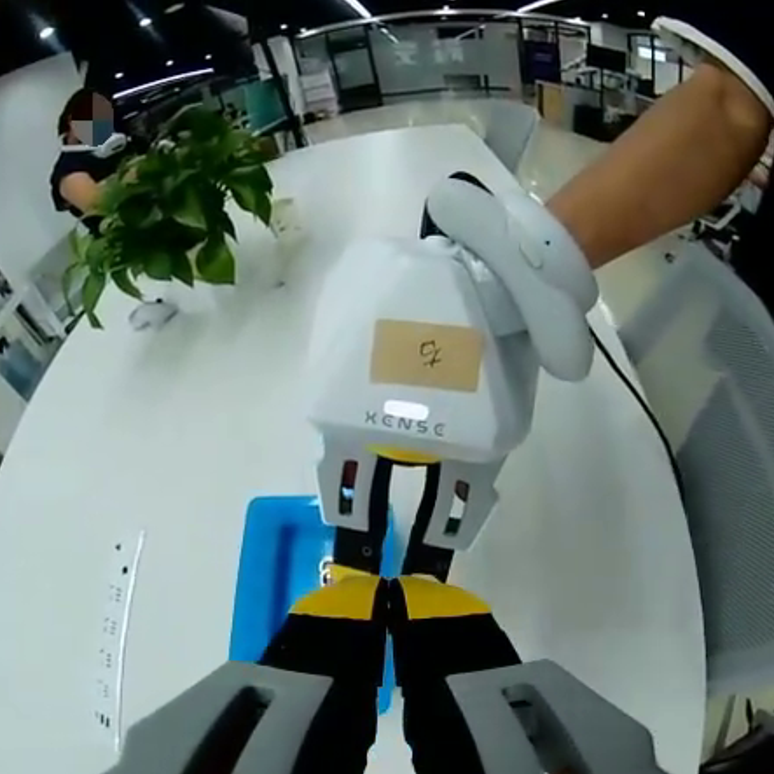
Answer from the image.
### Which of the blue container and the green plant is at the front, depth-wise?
the blue container

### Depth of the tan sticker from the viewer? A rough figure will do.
9 centimetres

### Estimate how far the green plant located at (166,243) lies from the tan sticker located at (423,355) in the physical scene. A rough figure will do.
49 centimetres

